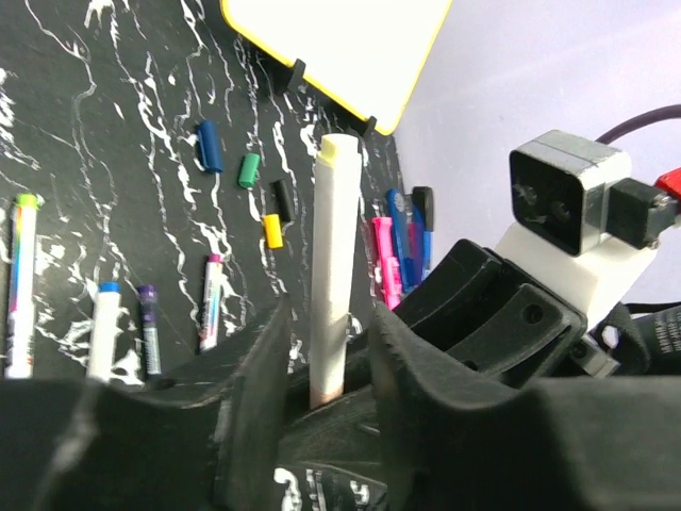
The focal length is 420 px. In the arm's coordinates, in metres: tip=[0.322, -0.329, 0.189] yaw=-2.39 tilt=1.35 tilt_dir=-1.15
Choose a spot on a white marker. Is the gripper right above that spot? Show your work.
White marker: pixel (335, 267)
Spot straight below the gripper: (88, 339)
Gap right in the picture: about -0.018 m, ignoring height (the point only appears right of the landing spot because of the viewpoint)
Gap up in the picture: about 0.009 m
Picture right, in the arm's axes = (cos(yaw), sin(yaw)) = (cos(-2.39), sin(-2.39)) = (-0.731, -0.683)
Picture up, in the arm's axes = (-sin(yaw), cos(yaw)) = (0.683, -0.731)
Move = gap right * picture right + gap up * picture up = -0.018 * (-0.731, -0.683) + 0.009 * (0.683, -0.731) = (0.019, 0.006) m
Goal = tip + move = (0.322, -0.329) + (0.019, 0.006) = (0.341, -0.323) m
Distance to move = sqrt(0.019^2 + 0.006^2) = 0.01992 m
Lined up (within 0.02 m)? 0.01992 < 0.02, so yes
